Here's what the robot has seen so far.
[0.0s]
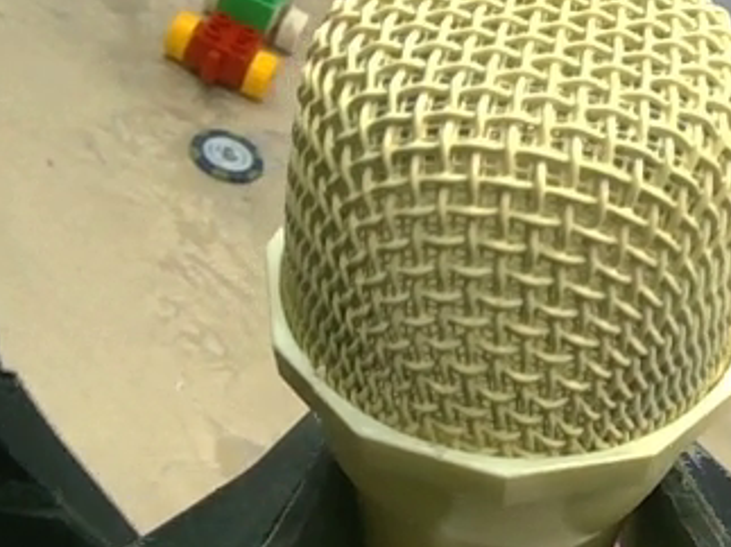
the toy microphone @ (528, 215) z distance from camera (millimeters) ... 71
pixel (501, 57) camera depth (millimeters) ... 76
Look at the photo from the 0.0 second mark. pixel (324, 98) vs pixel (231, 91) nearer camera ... pixel (324, 98)
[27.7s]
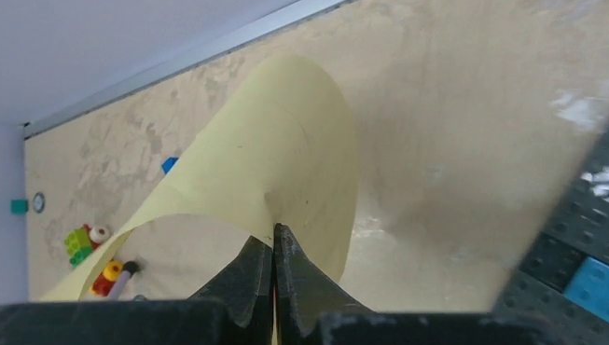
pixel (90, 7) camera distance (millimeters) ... 432
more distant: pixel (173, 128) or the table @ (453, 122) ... pixel (173, 128)
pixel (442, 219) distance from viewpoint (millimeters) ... 351
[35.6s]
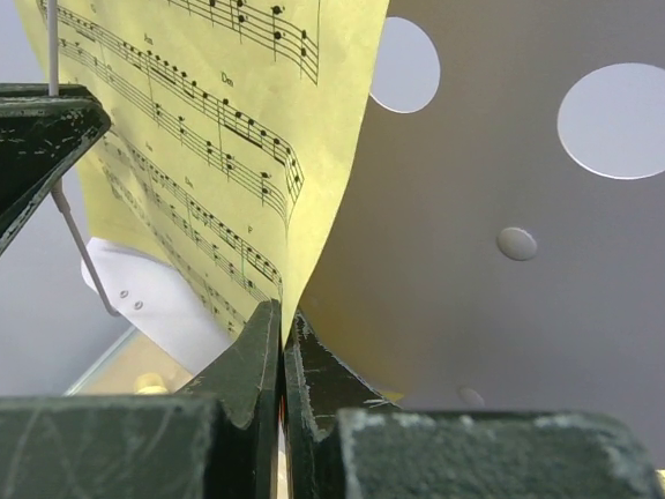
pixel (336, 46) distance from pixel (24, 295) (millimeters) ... 719
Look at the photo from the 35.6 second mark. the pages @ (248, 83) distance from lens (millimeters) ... 115
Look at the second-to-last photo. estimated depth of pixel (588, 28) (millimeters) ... 307
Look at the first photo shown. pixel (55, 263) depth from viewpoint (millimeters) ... 453
